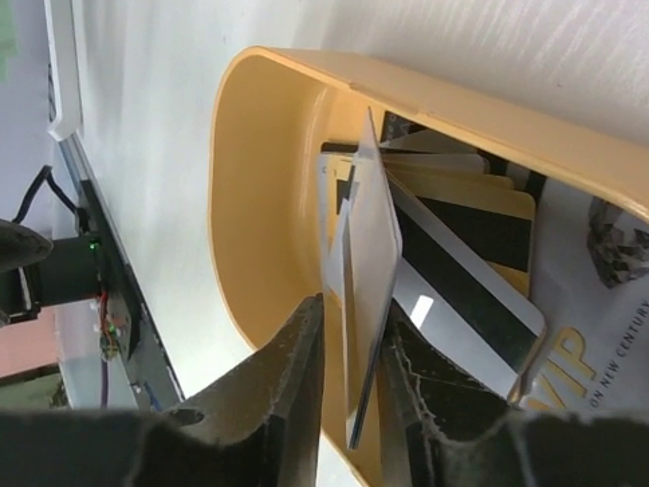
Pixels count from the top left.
Prompt: I want to know how far the point at [447, 8] is from the camera. Round it.
Response: I'd estimate 16 centimetres.

Prompt: I want to know how far the point at [376, 319] is from the camera. Round it.
Response: I'd estimate 11 centimetres.

Prompt: I want to know how far the point at [73, 252] is from the camera. Round it.
Response: I'd estimate 56 centimetres.

Prompt: I want to know how far the point at [338, 107] is from the camera. Round it.
Response: I'd estimate 21 centimetres.

Prompt: I want to know how far the point at [433, 116] is from the camera. Round it.
Response: I'd estimate 11 centimetres.

Prompt: I want to know how far the point at [299, 59] is from the camera. Round it.
Response: I'd estimate 16 centimetres.

